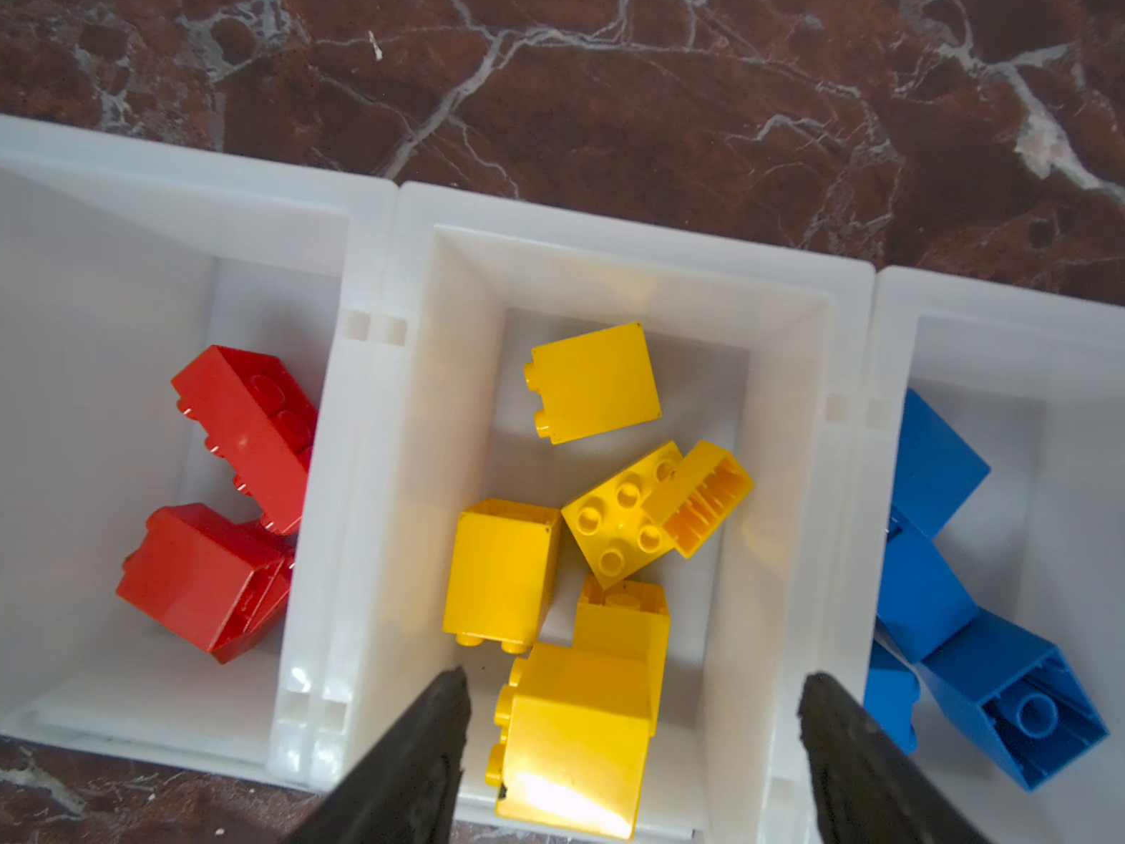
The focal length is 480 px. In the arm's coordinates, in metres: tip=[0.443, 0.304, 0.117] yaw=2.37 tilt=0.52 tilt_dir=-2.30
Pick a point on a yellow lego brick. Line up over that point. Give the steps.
Yellow lego brick: pixel (590, 376)
Where the gripper would land: (629, 577)
Offset right in the picture ≈ -0.013 m
Offset up in the picture ≈ 0.067 m
Picture right, in the arm's axes = (cos(yaw), sin(yaw)) = (cos(2.37), sin(2.37)) = (-0.717, 0.697)
Picture up, in the arm's axes = (-sin(yaw), cos(yaw)) = (-0.697, -0.717)
Move = offset right * picture right + offset up * picture up = -0.013 * (-0.717, 0.697) + 0.067 * (-0.697, -0.717) = (-0.037, -0.057) m
Target = tip + move = (0.443, 0.304) + (-0.037, -0.057) = (0.406, 0.247) m
Length of the move = sqrt((-0.037)^2 + (-0.057)^2) = 0.068 m
Lined up to begin with (within 0.02 m)? 0.068 >= 0.02, so no
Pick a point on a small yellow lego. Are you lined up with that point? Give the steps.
Small yellow lego: pixel (695, 499)
Where the gripper would land: (629, 577)
Offset right in the picture ≈ 0.021 m
Offset up in the picture ≈ 0.029 m
Picture right, in the arm's axes = (cos(yaw), sin(yaw)) = (cos(2.37), sin(2.37)) = (-0.717, 0.697)
Picture up, in the arm's axes = (-sin(yaw), cos(yaw)) = (-0.697, -0.717)
Move = offset right * picture right + offset up * picture up = 0.021 * (-0.717, 0.697) + 0.029 * (-0.697, -0.717) = (-0.035, -0.006) m
Target = tip + move = (0.443, 0.304) + (-0.035, -0.006) = (0.408, 0.298) m
Length of the move = sqrt((-0.035)^2 + (-0.006)^2) = 0.036 m
Lined up (within 0.02 m)? 0.036 >= 0.02, so no
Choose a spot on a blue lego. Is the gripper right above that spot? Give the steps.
Blue lego: pixel (1005, 690)
Where the gripper would land: (629, 577)
Offset right in the picture ≈ 0.125 m
Offset up in the picture ≈ -0.032 m
Picture right, in the arm's axes = (cos(yaw), sin(yaw)) = (cos(2.37), sin(2.37)) = (-0.717, 0.697)
Picture up, in the arm's axes = (-sin(yaw), cos(yaw)) = (-0.697, -0.717)
Move = offset right * picture right + offset up * picture up = 0.125 * (-0.717, 0.697) + (-0.032) * (-0.697, -0.717) = (-0.067, 0.110) m
Target = tip + move = (0.443, 0.304) + (-0.067, 0.110) = (0.376, 0.414) m
Length of the move = sqrt((-0.067)^2 + 0.110^2) = 0.129 m
Lined up (within 0.02 m)? 0.129 >= 0.02, so no
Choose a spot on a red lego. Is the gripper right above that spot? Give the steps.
Red lego: pixel (237, 389)
Where the gripper would land: (629, 577)
Offset right in the picture ≈ -0.134 m
Offset up in the picture ≈ 0.063 m
Picture right, in the arm's axes = (cos(yaw), sin(yaw)) = (cos(2.37), sin(2.37)) = (-0.717, 0.697)
Picture up, in the arm's axes = (-sin(yaw), cos(yaw)) = (-0.697, -0.717)
Move = offset right * picture right + offset up * picture up = -0.134 * (-0.717, 0.697) + 0.063 * (-0.697, -0.717) = (0.052, -0.139) m
Target = tip + move = (0.443, 0.304) + (0.052, -0.139) = (0.495, 0.165) m
Length of the move = sqrt(0.052^2 + (-0.139)^2) = 0.148 m
Lined up (within 0.02 m)? 0.148 >= 0.02, so no
